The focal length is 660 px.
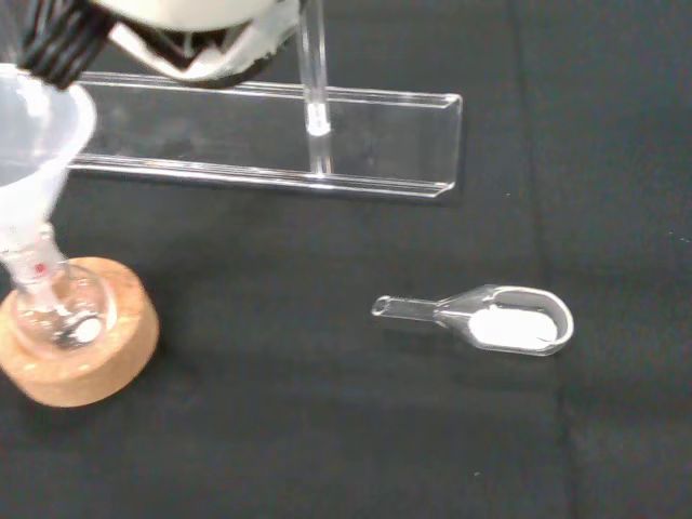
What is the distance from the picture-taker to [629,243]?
405mm

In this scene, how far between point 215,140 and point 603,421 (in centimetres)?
31.6

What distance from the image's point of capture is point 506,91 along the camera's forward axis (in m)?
0.500

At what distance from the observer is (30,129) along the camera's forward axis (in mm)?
286

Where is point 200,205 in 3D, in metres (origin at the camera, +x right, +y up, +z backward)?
(-0.099, 0.036, -0.440)

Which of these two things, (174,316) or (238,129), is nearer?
(174,316)

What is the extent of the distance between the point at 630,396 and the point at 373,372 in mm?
133

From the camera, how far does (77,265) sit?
36.4 cm

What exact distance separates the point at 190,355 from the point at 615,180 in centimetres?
29.2

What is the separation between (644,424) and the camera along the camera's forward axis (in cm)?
33.3

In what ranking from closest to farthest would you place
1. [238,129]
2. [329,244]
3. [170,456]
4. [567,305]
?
[170,456] < [567,305] < [329,244] < [238,129]

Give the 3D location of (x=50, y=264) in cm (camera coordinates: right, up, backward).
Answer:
(-14.3, -0.2, -32.0)

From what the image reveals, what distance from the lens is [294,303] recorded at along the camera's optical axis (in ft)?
1.273

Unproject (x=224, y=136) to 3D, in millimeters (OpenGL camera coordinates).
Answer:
(-91, 90, -481)

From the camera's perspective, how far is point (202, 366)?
36.4cm

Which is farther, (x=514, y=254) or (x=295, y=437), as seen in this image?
(x=514, y=254)

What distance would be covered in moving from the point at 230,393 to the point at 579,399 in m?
0.182

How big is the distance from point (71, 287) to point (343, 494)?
170mm

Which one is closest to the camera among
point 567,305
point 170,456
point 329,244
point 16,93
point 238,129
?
point 16,93

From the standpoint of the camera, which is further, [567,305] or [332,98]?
[332,98]

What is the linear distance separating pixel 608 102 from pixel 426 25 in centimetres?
16.5

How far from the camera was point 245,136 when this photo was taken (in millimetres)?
480

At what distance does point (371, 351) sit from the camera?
0.365 meters
